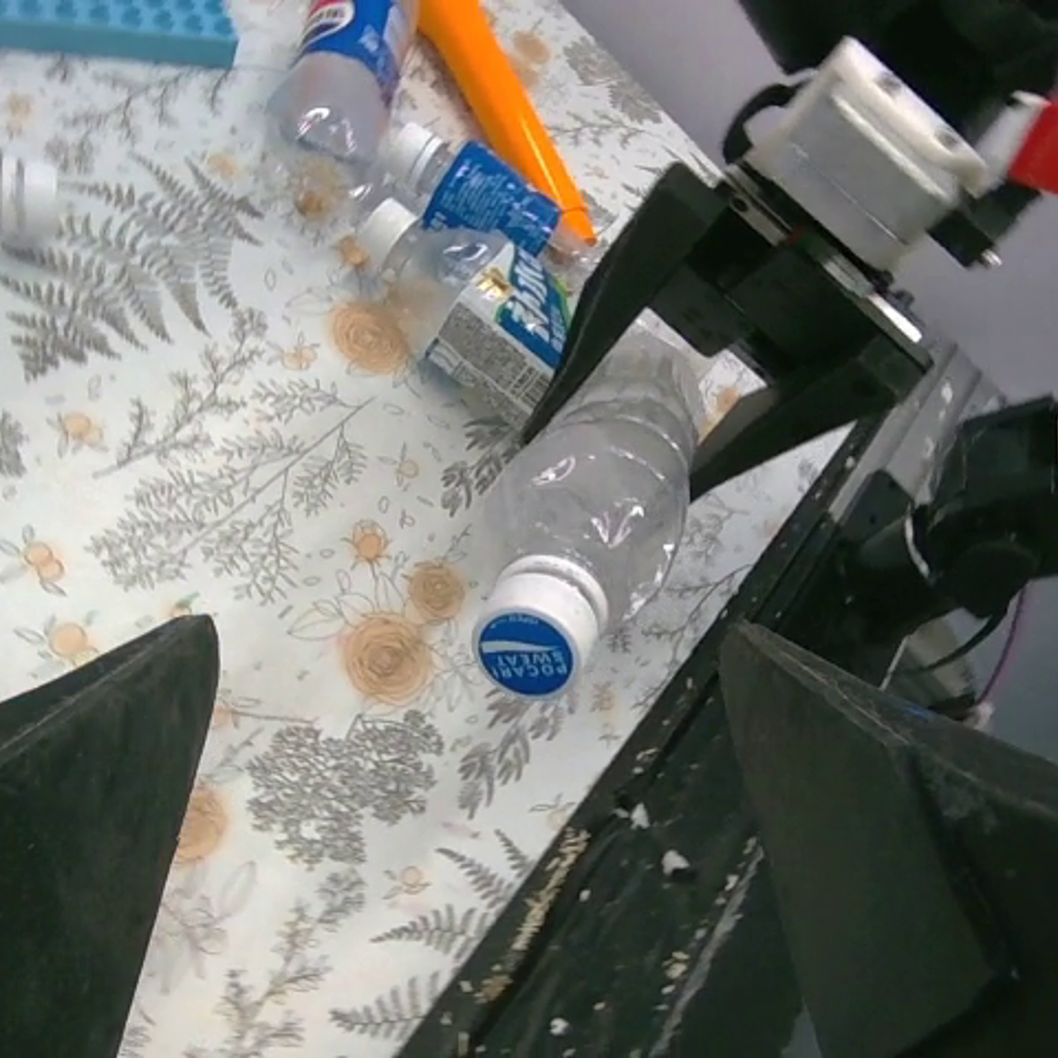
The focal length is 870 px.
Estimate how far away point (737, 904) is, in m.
0.401
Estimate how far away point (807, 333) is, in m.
0.289
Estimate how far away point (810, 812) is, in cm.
11.2
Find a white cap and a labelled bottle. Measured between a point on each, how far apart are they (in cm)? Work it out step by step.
White cap: pixel (391, 221), depth ≈ 42.5 cm
Labelled bottle: pixel (331, 104), depth ≈ 41.6 cm
Gap in the image plane ≈ 6.1 cm
Depth gap = 42.5 − 41.6 = 0.9 cm
Total distance = √(gap in the image plane² + depth gap²) = √(6.1² + 0.9²) = 6.2 cm
